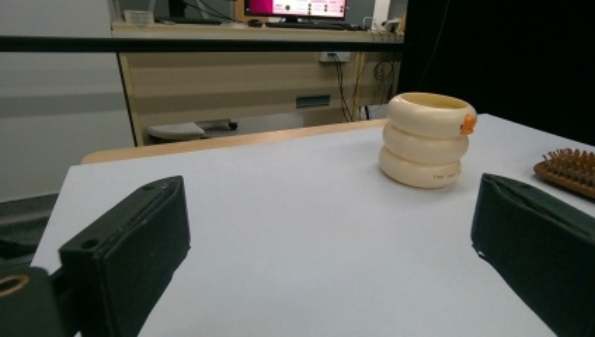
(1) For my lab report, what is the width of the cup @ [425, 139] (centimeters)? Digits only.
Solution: 9.7
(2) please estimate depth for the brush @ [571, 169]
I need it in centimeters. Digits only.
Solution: 38.0
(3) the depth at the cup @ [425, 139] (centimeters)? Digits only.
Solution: 34.4
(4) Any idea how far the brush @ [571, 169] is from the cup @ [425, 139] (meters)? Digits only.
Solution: 0.206
